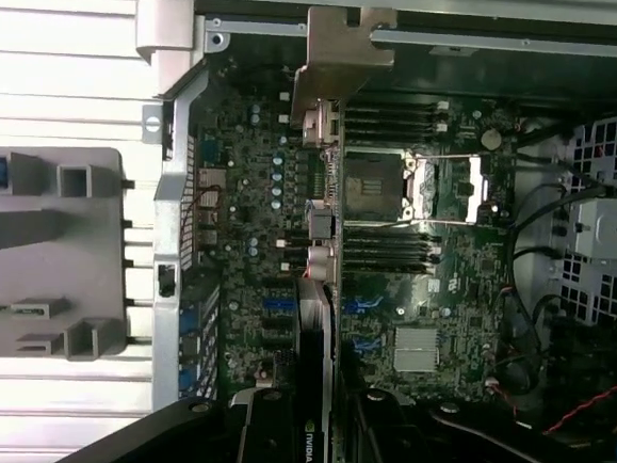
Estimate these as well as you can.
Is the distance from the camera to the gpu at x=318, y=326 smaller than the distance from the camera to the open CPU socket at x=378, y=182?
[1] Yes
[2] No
[1] Yes
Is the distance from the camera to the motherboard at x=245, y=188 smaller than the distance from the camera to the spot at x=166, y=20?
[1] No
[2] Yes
[1] No
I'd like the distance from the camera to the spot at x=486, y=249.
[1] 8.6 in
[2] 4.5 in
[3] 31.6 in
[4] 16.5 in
[4] 16.5 in
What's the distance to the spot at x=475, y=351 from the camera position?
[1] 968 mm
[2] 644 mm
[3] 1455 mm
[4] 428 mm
[4] 428 mm
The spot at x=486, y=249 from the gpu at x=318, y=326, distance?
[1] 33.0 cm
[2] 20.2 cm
[1] 33.0 cm
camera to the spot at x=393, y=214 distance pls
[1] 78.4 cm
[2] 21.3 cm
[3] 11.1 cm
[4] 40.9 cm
[4] 40.9 cm
